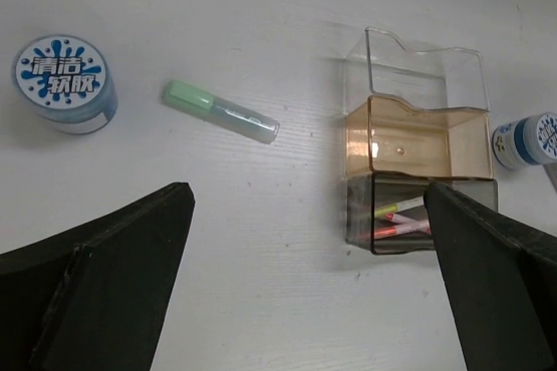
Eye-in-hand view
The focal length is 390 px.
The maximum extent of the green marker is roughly 12 centimeters.
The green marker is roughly 3 centimeters across.
